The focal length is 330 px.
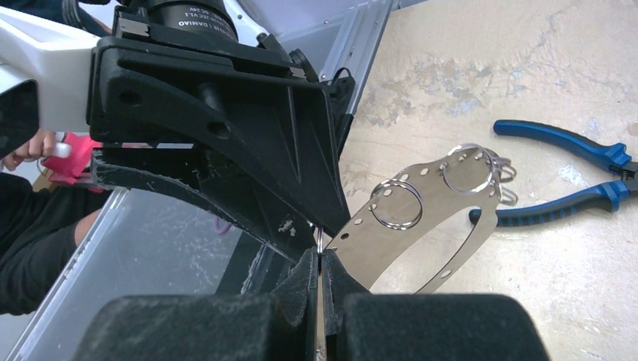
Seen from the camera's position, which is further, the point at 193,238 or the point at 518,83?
the point at 193,238

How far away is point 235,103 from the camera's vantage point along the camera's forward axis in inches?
5.87

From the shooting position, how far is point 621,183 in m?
0.240

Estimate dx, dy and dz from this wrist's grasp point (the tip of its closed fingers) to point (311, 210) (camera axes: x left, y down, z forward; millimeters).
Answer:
(5, -14, 4)

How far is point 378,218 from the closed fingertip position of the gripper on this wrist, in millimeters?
29

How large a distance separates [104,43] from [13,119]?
53mm

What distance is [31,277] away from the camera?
2.644ft

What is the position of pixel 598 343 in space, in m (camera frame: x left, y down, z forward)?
(-0.185, 0.107, 0.218)

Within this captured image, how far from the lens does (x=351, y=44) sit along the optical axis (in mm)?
558

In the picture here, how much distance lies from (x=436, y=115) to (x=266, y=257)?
0.270 m

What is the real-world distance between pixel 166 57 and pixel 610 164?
0.316m

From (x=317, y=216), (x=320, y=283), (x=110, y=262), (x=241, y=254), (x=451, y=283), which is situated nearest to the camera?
(x=320, y=283)

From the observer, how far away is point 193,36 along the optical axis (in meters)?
0.139

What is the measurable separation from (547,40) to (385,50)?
21.8 cm

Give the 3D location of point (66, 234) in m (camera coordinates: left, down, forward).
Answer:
(0.638, 0.122, 0.797)

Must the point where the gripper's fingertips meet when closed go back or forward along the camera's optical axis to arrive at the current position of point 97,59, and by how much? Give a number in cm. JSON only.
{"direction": "back", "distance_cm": 3.1}

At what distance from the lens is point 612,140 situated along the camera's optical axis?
276mm

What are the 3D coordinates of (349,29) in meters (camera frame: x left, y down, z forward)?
(-0.044, -0.278, 0.582)

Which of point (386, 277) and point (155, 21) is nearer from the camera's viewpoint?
point (155, 21)

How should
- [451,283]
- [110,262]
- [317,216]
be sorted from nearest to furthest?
[317,216] < [451,283] < [110,262]

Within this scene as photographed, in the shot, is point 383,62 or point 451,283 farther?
point 383,62

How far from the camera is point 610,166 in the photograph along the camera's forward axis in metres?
0.256

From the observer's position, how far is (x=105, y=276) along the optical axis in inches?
22.71

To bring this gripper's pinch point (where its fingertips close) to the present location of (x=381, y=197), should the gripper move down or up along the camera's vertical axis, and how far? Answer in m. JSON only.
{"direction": "up", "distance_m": 0.020}

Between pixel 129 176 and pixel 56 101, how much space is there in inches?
1.70

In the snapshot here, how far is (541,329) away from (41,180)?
4.215ft

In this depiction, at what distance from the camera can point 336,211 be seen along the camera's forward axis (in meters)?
0.160
